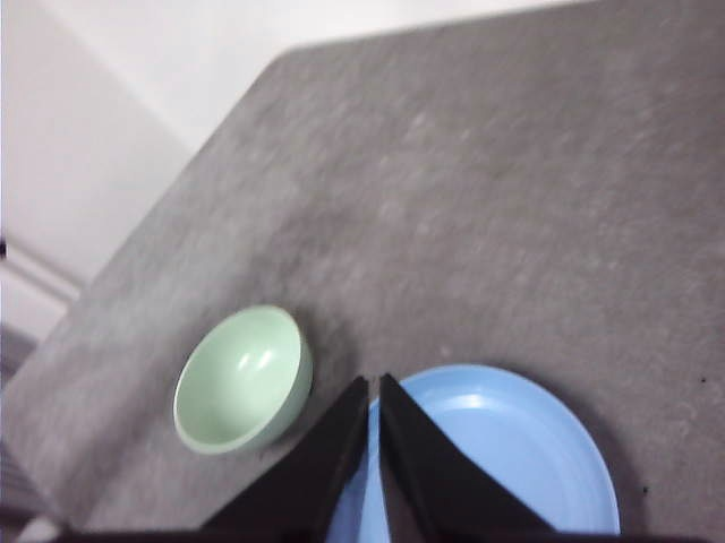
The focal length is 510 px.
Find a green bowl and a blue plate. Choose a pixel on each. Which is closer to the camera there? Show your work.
Green bowl: at (244, 379), depth ≈ 50.8 cm
Blue plate: at (510, 454), depth ≈ 35.3 cm
Depths: 35.3 < 50.8
Answer: blue plate
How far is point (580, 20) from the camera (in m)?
0.597
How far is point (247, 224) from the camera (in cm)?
68.1
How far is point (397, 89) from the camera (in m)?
0.700
